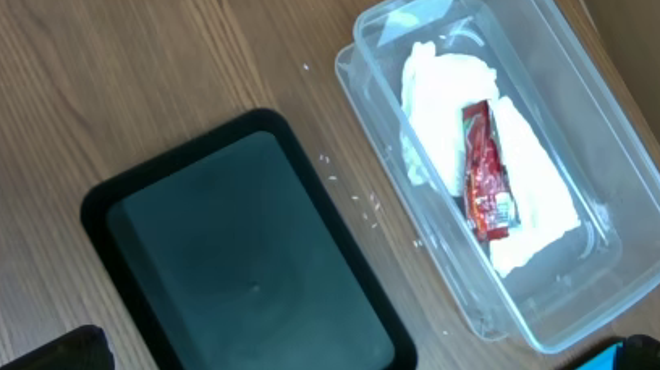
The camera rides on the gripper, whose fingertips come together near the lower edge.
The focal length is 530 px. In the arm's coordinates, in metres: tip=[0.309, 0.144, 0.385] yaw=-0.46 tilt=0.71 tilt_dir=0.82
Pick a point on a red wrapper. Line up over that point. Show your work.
Red wrapper: pixel (490, 212)
Spot straight below the gripper: (258, 301)
Error right in the image ≈ 0.210 m
Error up in the image ≈ 0.083 m
Image right, in the arm's axes = (cos(yaw), sin(yaw)) = (cos(-0.46), sin(-0.46)) = (0.896, -0.444)
Image up, in the arm's axes = (-sin(yaw), cos(yaw)) = (0.444, 0.896)
Move = error right × image right + error up × image up = 0.210 × (0.896, -0.444) + 0.083 × (0.444, 0.896) = (0.225, -0.019) m
New position = tip + move = (0.309, 0.144) + (0.225, -0.019) = (0.534, 0.125) m
Length of the move = √(0.225² + (-0.019)²) = 0.226 m
Lined up before the move (within 0.02 m)? 0.226 ≥ 0.02, so no
